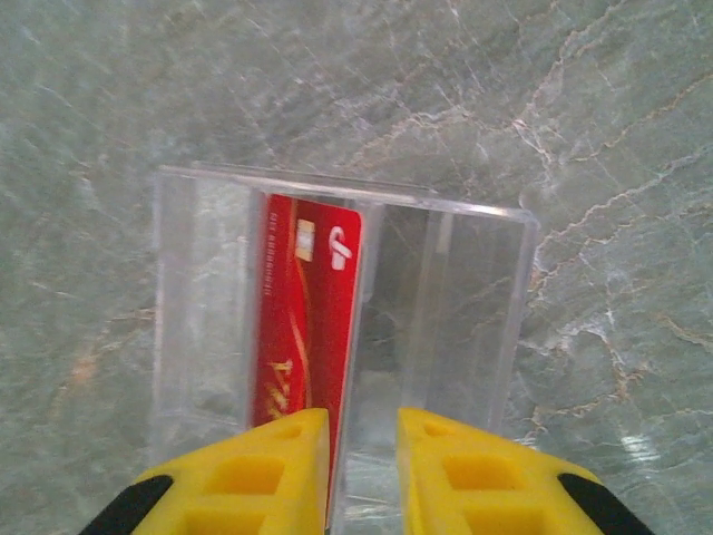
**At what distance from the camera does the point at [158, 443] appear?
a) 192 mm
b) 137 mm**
a) 192 mm

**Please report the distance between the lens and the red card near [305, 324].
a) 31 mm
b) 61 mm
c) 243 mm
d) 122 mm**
d) 122 mm

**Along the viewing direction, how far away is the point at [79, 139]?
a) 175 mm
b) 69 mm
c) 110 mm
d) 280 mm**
a) 175 mm

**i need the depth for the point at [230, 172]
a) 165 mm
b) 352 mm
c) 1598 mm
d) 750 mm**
a) 165 mm

